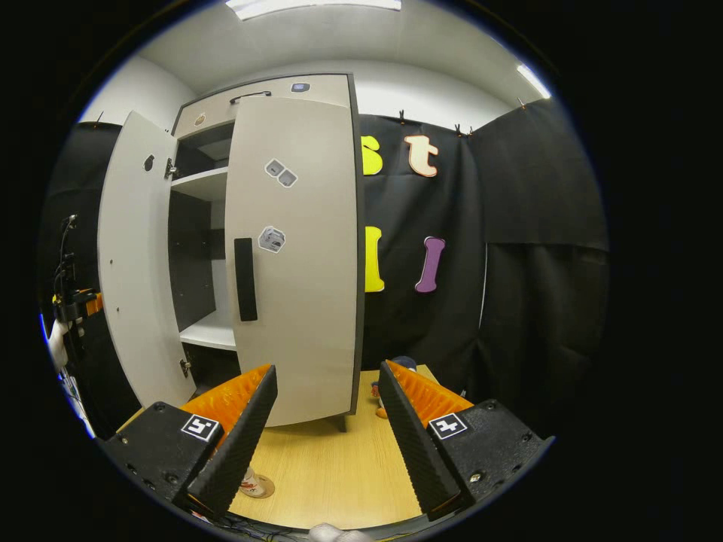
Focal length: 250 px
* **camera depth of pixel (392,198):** 96.3 centimeters
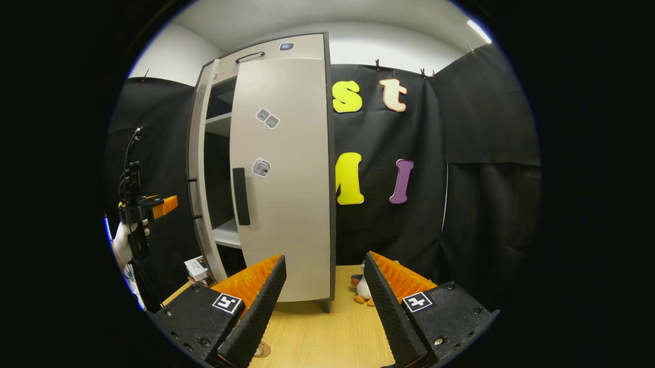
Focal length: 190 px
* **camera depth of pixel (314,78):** 39.1 centimeters
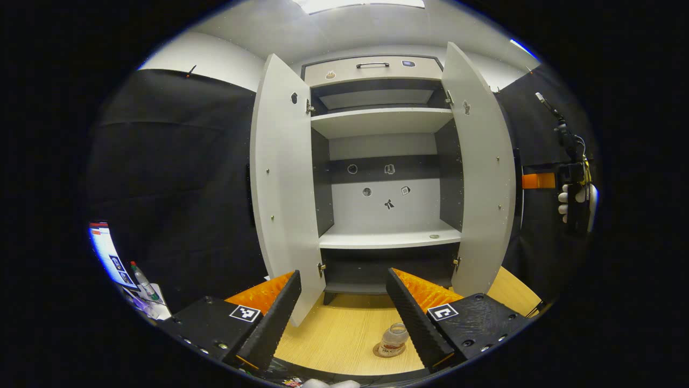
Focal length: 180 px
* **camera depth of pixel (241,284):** 78.1 centimeters
